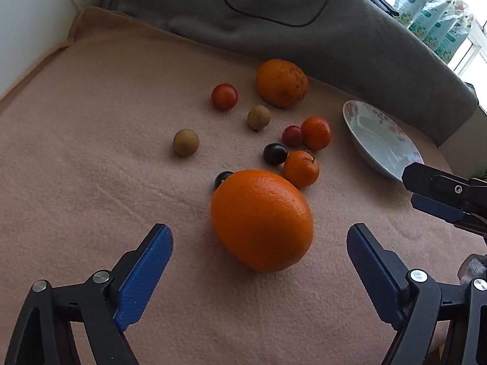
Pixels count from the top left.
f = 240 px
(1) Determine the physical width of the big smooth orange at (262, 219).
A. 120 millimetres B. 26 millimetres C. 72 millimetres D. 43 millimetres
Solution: C
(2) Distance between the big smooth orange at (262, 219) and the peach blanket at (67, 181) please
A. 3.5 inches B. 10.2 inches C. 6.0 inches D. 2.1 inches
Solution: C
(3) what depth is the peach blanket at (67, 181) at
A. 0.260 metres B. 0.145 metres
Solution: B
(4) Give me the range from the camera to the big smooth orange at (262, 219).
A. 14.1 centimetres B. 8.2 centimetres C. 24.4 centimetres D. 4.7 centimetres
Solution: A
